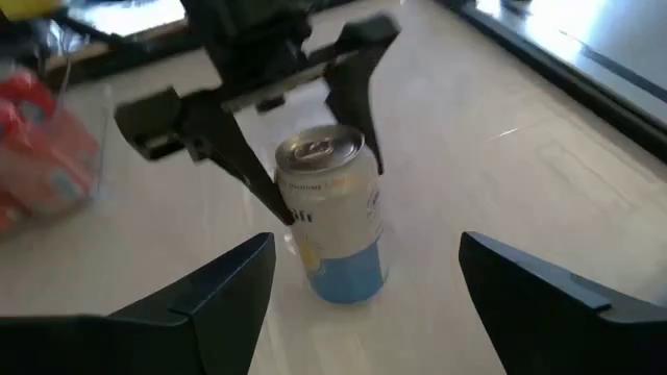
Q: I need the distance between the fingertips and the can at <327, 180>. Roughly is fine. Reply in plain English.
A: Around 8 cm, I'd say.
